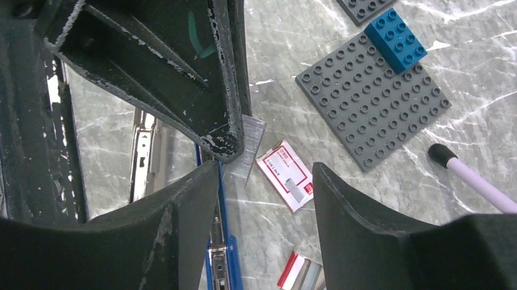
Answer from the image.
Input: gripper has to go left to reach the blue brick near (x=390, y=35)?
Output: No
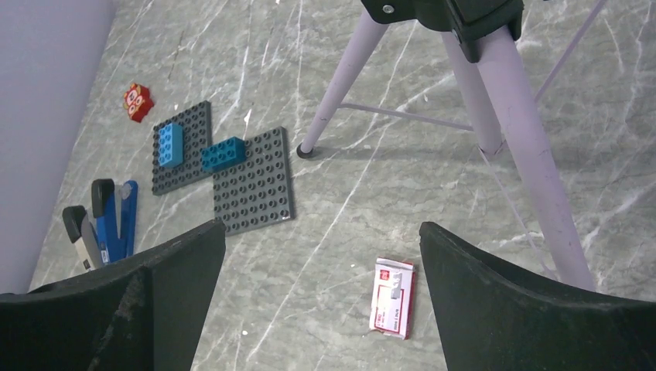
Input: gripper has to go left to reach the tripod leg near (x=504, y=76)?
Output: No
